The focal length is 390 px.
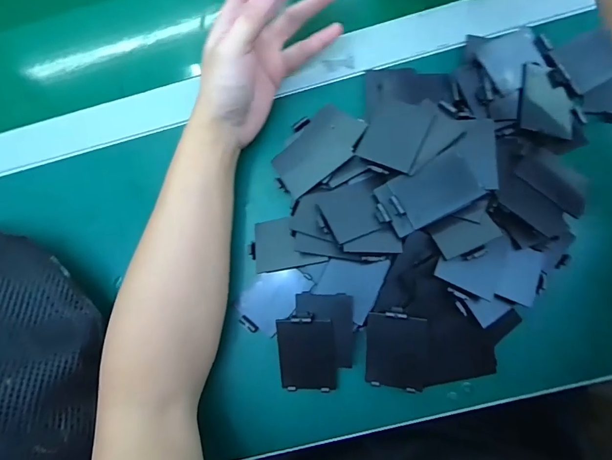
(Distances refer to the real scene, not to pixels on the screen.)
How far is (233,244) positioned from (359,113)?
155 millimetres

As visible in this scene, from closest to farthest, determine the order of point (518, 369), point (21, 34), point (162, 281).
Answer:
point (162, 281), point (518, 369), point (21, 34)

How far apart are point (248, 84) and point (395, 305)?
8.10 inches

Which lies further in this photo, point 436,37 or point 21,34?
point 21,34

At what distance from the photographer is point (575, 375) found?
31.3 cm

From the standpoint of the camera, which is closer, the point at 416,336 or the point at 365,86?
the point at 416,336

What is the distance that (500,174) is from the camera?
30.2cm

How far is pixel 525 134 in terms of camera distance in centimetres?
32.5

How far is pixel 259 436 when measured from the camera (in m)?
0.315

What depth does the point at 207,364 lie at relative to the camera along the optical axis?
1.017 ft

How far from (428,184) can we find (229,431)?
0.824 ft

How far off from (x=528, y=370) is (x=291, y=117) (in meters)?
0.289

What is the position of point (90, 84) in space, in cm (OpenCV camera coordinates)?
(-50.4, -33.9, 91.1)

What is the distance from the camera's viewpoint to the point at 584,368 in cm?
31.6

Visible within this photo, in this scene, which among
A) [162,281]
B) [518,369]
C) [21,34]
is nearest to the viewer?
[162,281]

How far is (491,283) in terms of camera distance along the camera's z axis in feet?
0.960

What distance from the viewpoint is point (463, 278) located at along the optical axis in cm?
29.3

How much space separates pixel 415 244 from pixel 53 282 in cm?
29.3

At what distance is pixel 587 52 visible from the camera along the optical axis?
0.326 meters

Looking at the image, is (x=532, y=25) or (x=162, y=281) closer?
(x=162, y=281)

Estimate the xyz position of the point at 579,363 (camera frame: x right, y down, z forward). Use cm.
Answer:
(22.4, 10.9, 31.8)

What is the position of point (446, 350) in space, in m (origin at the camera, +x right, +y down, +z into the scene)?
(0.109, 0.094, 0.303)

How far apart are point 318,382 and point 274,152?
19.8 centimetres
